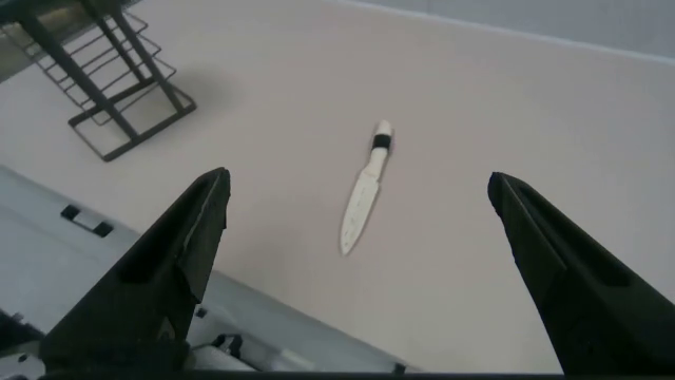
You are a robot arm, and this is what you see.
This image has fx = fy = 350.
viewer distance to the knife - 41.9cm
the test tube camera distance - not visible
